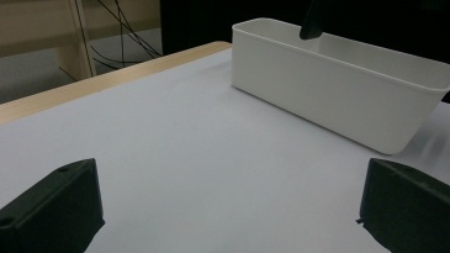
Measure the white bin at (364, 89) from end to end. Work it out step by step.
Physical size ≈ 25.8 cm
Edge pixels: (232, 61), (429, 112)
Size in pixels = √((429 - 232)² + (112 - 61)²) = 203 px
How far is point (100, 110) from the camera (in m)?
0.37
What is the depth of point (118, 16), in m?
1.55
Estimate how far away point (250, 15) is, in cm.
113.5
